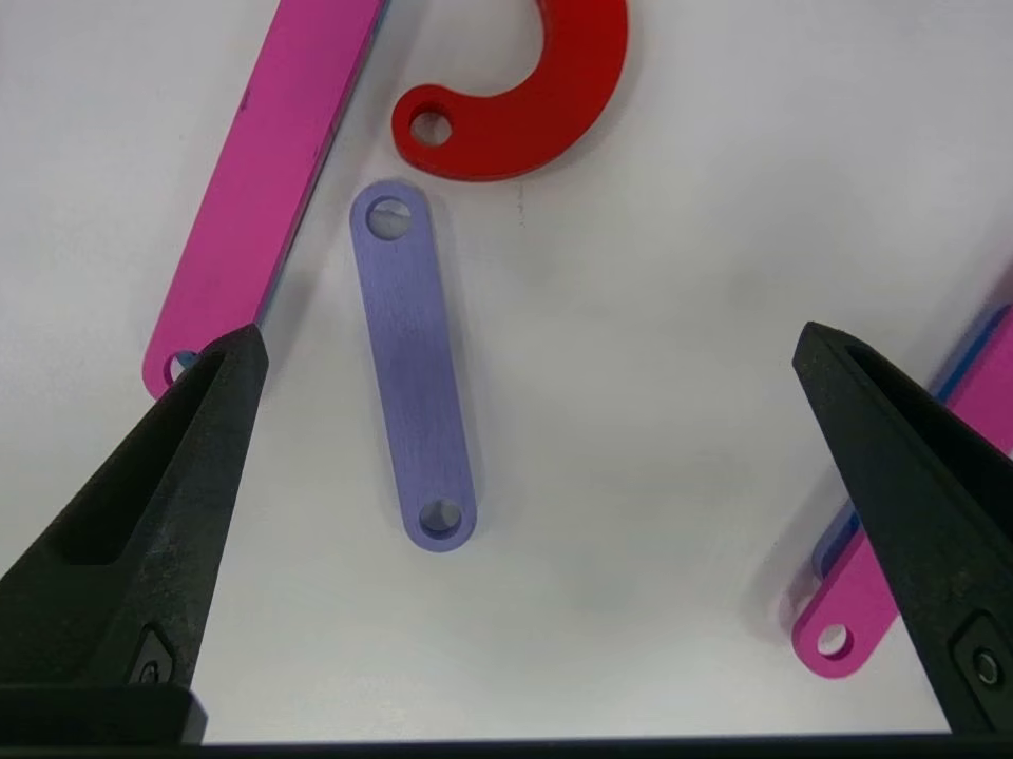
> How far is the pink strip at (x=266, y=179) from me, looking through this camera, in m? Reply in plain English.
The camera is separated from the pink strip at (x=266, y=179) by 0.148m.
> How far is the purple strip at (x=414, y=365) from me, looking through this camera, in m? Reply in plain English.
The camera is separated from the purple strip at (x=414, y=365) by 0.160m.
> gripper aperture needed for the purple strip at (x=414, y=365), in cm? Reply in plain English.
Width-wise, the purple strip at (x=414, y=365) comes in at 1.9cm.
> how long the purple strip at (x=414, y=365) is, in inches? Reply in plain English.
The span of the purple strip at (x=414, y=365) along its longest direction is 3.5in.
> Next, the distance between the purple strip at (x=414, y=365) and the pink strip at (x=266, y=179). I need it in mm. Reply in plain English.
In the real scene, the purple strip at (x=414, y=365) and the pink strip at (x=266, y=179) are separated by 52mm, point to point.
